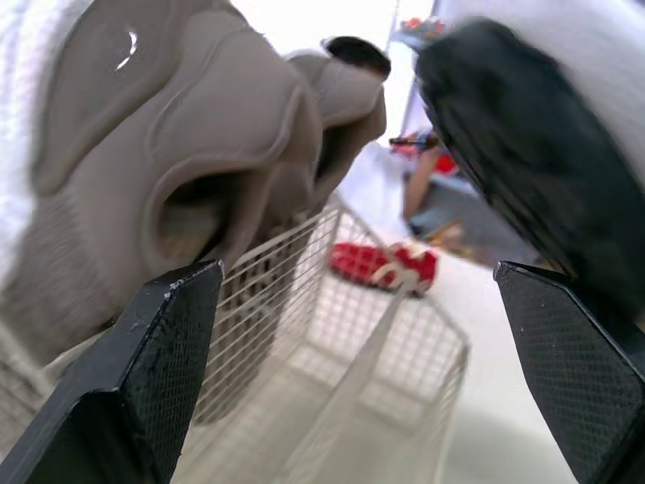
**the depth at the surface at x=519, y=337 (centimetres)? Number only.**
9.0

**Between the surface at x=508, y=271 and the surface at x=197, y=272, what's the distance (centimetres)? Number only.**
7.1

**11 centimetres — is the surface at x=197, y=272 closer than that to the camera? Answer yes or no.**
Yes

